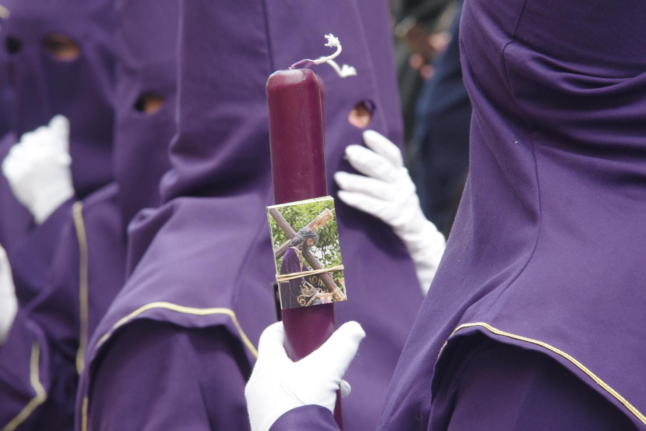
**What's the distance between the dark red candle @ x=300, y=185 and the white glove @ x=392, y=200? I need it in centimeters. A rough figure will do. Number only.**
40

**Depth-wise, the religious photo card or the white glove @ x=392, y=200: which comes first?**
religious photo card

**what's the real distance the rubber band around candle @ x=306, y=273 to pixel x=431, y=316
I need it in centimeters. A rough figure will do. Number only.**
12

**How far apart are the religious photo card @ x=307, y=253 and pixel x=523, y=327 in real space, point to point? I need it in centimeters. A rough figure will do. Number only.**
19

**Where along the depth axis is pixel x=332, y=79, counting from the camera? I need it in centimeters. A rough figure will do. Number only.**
130

